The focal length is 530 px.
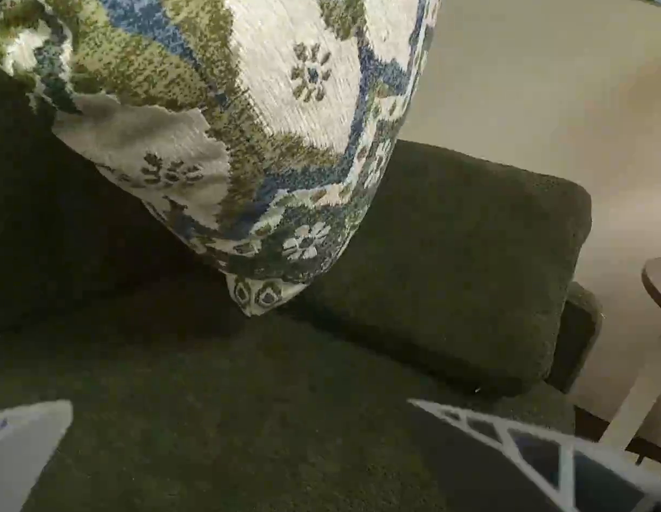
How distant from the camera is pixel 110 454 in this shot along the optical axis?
40.8cm

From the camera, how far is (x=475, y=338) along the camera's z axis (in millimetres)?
586

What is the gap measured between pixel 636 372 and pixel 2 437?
5.880ft

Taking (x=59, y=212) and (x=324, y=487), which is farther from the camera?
(x=59, y=212)

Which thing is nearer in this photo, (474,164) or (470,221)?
(470,221)

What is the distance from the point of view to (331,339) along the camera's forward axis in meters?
0.659

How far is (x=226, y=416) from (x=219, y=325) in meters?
0.163

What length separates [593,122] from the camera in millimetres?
1458

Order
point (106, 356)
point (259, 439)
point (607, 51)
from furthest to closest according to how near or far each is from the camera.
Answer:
point (607, 51)
point (106, 356)
point (259, 439)

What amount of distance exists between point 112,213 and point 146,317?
139 mm

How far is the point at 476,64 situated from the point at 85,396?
1458mm

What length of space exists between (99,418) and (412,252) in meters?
0.386

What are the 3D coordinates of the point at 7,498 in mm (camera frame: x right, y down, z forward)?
(-55, 43, 80)

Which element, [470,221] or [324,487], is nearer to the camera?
[324,487]

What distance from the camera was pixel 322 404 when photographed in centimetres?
54.0

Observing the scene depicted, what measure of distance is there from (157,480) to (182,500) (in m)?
0.028

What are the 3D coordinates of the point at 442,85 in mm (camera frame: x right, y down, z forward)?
(348, -513, 1626)

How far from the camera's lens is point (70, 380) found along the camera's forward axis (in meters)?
0.477

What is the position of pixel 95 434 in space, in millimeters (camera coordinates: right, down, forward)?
(-200, 157, 423)

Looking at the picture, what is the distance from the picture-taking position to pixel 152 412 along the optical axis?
1.530 ft

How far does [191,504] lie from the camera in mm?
387

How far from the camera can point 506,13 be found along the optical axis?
1485mm

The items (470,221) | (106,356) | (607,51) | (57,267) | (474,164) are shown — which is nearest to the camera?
(106,356)
